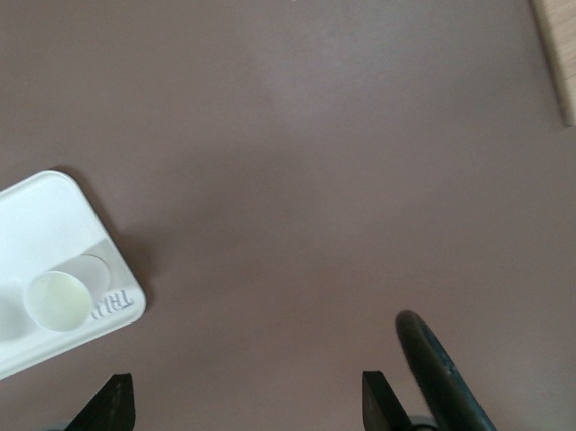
Edge to edge, the cup at (57, 299) spans 6.9 cm.
The longest side of the cup at (57, 299) is approximately 10.1 cm.
The cup at (57, 299) appears at a camera distance of 44.0 cm.
Seen from the camera, the tray at (19, 224) lies at a depth of 48.7 cm.
